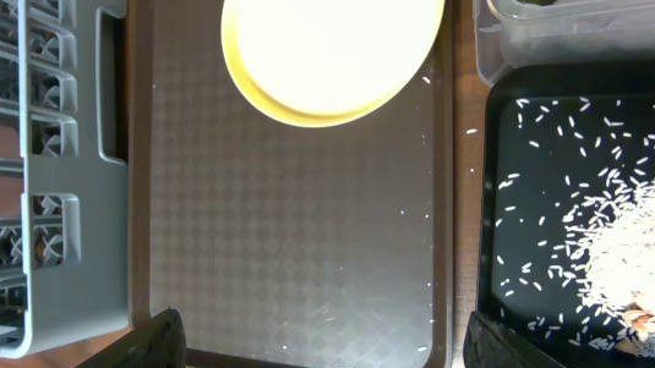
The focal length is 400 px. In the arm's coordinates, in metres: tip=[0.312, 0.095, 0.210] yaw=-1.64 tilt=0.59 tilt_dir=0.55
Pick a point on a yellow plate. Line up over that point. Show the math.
Yellow plate: at (329, 40)
Spot straight below the gripper: (426, 257)
Gap right in the picture ≈ -0.074 m
Gap up in the picture ≈ 0.174 m
Picture right, in the arm's axes = (cos(yaw), sin(yaw)) = (cos(-1.64), sin(-1.64)) = (-0.069, -0.998)
Picture up, in the arm's axes = (-sin(yaw), cos(yaw)) = (0.998, -0.069)
Move = gap right * picture right + gap up * picture up = -0.074 * (-0.069, -0.998) + 0.174 * (0.998, -0.069) = (0.179, 0.062) m
Goal = tip + move = (0.312, 0.095) + (0.179, 0.062) = (0.491, 0.157) m
Distance to move = sqrt(0.179^2 + 0.062^2) = 0.189 m
Lined up before moving (within 0.02 m)? 0.189 >= 0.02, so no
